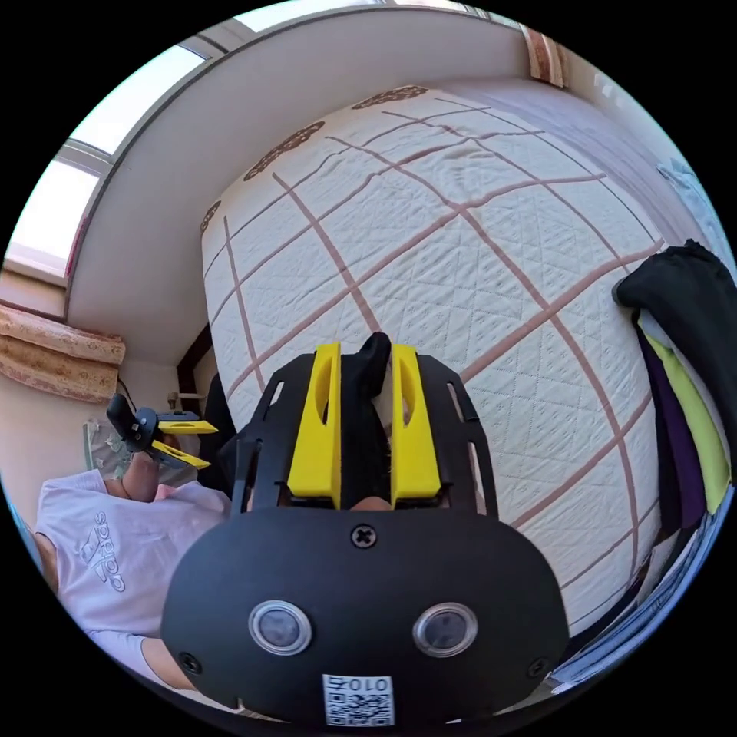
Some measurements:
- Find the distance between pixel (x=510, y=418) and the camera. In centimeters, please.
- 21 cm
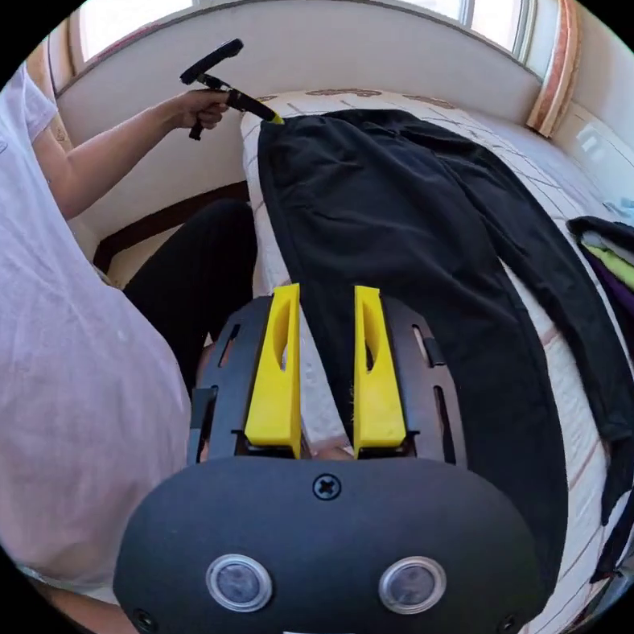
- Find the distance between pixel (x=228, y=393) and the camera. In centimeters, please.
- 7 cm
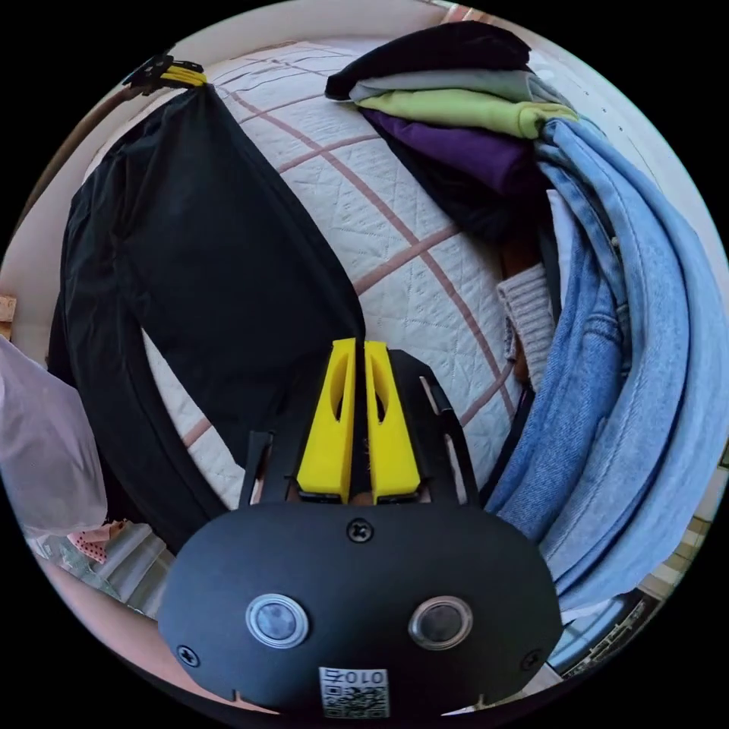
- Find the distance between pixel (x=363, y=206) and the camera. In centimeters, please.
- 17 cm
